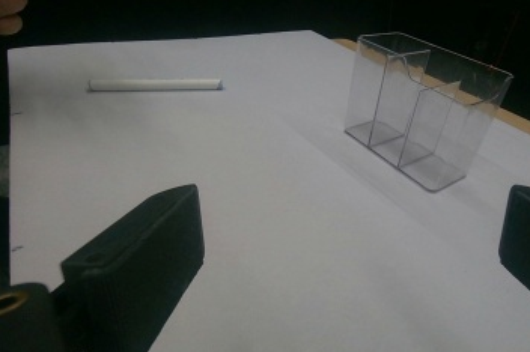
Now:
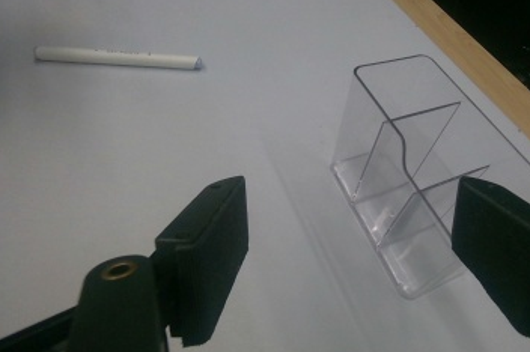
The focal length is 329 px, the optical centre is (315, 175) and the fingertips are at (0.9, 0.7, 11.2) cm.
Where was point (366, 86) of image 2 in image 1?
[371, 44]
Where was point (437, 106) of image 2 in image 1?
[418, 53]
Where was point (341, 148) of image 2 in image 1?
[348, 121]
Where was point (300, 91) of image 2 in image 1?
[305, 95]
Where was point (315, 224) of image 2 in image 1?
[344, 160]
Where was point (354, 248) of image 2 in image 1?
[381, 171]
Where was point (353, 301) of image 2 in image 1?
[393, 197]
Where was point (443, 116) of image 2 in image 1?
[424, 59]
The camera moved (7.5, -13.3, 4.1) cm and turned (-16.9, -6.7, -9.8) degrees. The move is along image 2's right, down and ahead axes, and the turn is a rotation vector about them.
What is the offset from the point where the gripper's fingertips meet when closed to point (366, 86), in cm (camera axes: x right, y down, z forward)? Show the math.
In image 1: (371, 44)
Lens distortion: small
Corrected for the turn = (371, 44) rotated by (16.9, 6.7, 9.8) degrees = (462, -76)
Disparity in y = -76 - 86 = -162 px
Pixels from centre = -76 - 175 = -251 px
Depth = (focal length * move down - pixels from centre * move ahead) / disparity = (329 * (-13.3) - (-251) * 4.1) / (-162) = (-4375.7 - (-1029.1)) / (-162) = -3346.6 / (-162) = 20.7 cm
Right of the camera = (x - centre x) * depth / focal length = (366 - 315) * 20.7 / 329 = 3.2 cm
Down from the camera = (y - centre y) * depth / focal length = (86 - 175) * 20.7 / 329 = -5.6 cm
From the fingertips = (right, down, depth) - fingertips = (3.2, -5.6, 20.7) - (0.9, 0.7, 11.2) = (2.3, -6.3, 9.5) cm
Between the fingers? no
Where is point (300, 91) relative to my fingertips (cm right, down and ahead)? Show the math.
In image 1: (305, 95)
Lens distortion: small
Corrected for the turn = (305, 95) rotated by (16.9, 6.7, 9.8) degrees = (370, -17)
Disparity in y = -17 - 91 = -108 px
Pixels from centre = -17 - 175 = -192 px
Depth = (focal length * move down - pixels from centre * move ahead) / disparity = (329 * (-13.3) - (-192) * 4.1) / (-108) = (-4375.7 - (-787.2)) / (-108) = -3588.5 / (-108) = 33.2 cm
Right of the camera ≈ -1.6 cm
Down from the camera ≈ -8.6 cm
From the fingertips = (right, down, depth) - fingertips = (-1.6, -8.6, 33.2) - (0.9, 0.7, 11.2) = (-2.5, -9.3, 22.0) cm
Between the fingers? no
